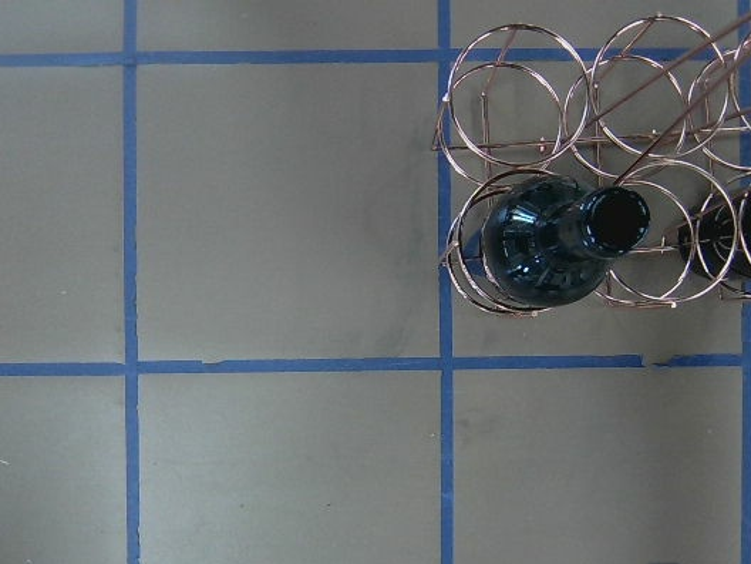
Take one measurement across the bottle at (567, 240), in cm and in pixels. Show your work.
Physical size ≈ 6.7 cm
Endpoints: (511, 188), (604, 274)
Size in the image = √((604 − 511)² + (274 − 188)²) = 127 px
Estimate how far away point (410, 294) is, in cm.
51.3
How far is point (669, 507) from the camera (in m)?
0.519
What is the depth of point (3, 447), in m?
0.510
